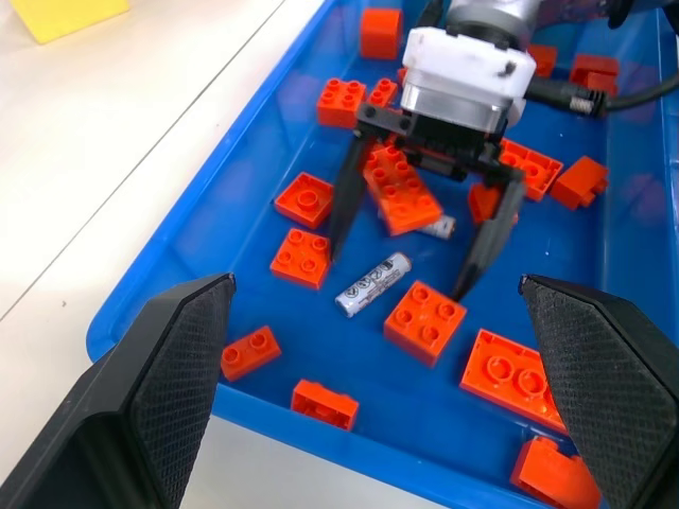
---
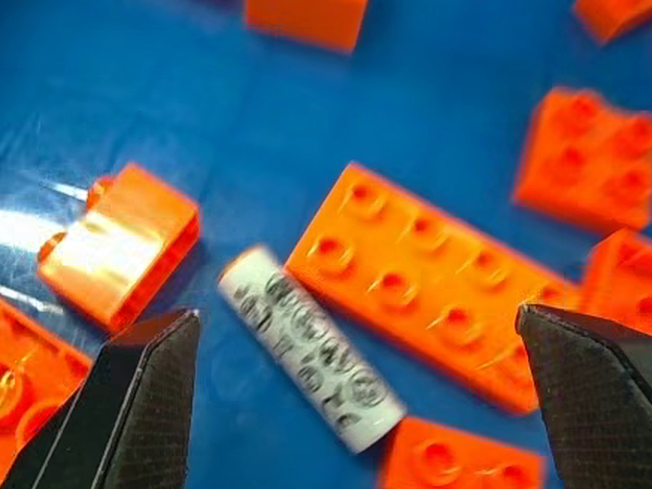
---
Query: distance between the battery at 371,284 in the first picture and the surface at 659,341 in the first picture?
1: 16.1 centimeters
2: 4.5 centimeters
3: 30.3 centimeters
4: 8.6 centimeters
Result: 1
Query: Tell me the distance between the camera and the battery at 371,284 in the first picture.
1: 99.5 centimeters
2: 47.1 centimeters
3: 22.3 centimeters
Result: 3
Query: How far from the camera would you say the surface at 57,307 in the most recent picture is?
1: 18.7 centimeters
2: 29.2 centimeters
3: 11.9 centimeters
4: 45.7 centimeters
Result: 3
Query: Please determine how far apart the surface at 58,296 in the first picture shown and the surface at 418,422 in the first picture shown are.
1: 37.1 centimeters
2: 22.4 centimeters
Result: 2
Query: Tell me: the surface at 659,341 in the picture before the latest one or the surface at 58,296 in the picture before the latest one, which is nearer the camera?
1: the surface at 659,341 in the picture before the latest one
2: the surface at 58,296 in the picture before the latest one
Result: 1
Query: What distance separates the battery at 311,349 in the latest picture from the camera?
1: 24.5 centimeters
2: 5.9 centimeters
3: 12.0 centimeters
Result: 3
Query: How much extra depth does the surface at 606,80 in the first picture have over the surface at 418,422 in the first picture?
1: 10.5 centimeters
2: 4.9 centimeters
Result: 1
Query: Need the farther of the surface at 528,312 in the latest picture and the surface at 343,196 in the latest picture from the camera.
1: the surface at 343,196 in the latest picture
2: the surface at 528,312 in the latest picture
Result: 1
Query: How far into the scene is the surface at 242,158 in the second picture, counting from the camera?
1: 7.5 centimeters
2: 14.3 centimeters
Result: 2
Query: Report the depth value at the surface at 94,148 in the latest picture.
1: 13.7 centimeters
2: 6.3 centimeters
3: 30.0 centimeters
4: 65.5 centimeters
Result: 1
